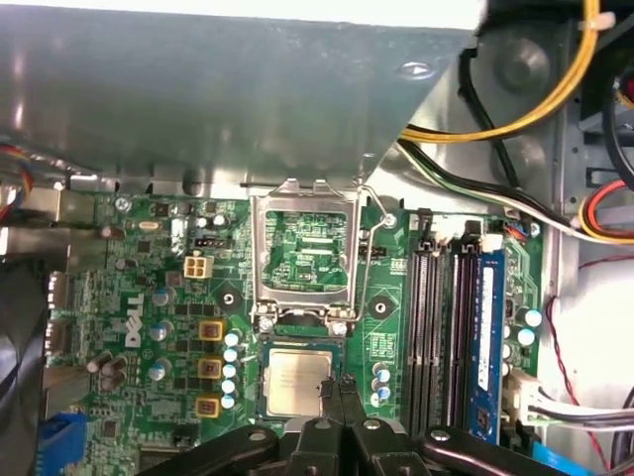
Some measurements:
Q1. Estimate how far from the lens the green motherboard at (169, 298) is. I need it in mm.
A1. 194 mm

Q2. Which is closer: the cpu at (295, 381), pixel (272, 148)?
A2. Pixel (272, 148)

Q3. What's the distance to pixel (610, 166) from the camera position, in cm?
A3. 20 cm

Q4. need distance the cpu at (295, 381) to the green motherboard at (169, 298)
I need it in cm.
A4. 7 cm

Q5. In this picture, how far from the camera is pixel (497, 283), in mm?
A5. 167 mm

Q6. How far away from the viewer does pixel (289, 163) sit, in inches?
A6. 6 in

